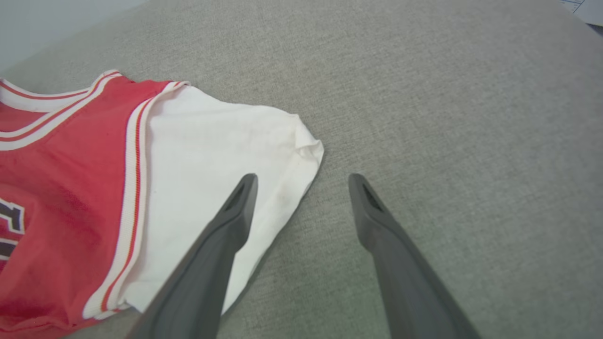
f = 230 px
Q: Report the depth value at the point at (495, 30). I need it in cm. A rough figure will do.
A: ~16 cm.
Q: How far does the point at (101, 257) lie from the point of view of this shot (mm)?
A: ~138 mm.
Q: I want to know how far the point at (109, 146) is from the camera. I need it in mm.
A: ~166 mm.
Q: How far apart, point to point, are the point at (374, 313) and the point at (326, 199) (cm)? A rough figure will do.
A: ~6 cm.
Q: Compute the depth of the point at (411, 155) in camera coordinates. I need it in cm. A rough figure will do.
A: ~14 cm.
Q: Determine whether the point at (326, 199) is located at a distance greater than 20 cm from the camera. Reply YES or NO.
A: NO.
